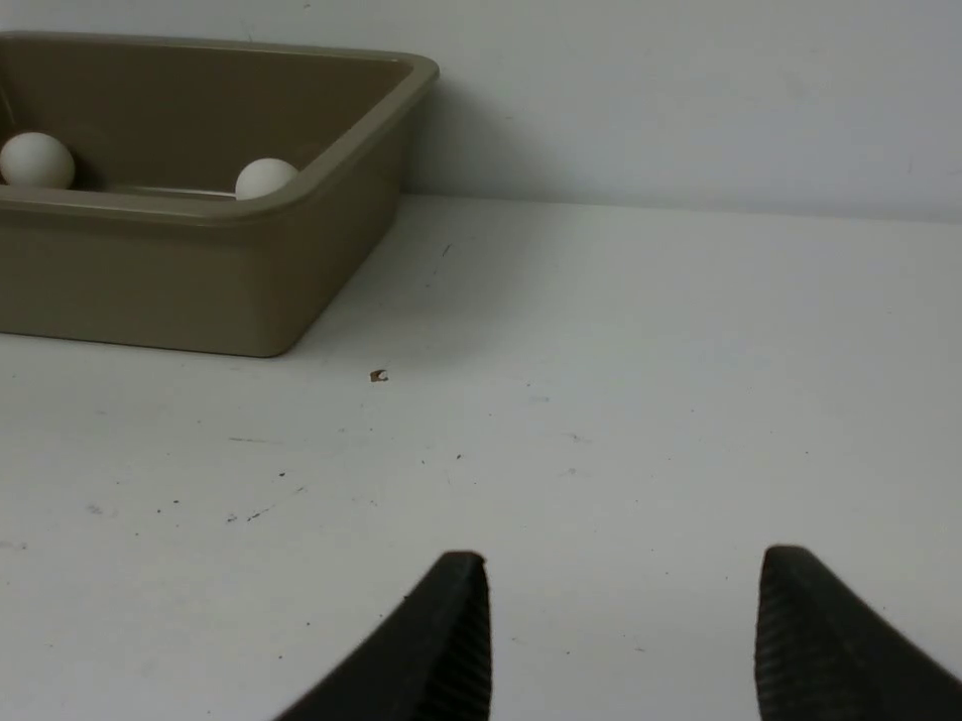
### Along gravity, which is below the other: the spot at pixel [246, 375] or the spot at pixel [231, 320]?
spot at pixel [246, 375]

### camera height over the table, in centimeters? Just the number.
24.2

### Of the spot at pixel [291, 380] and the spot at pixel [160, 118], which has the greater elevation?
spot at pixel [160, 118]

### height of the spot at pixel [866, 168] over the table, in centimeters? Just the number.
2.9

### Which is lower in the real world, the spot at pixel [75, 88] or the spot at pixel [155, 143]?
spot at pixel [155, 143]

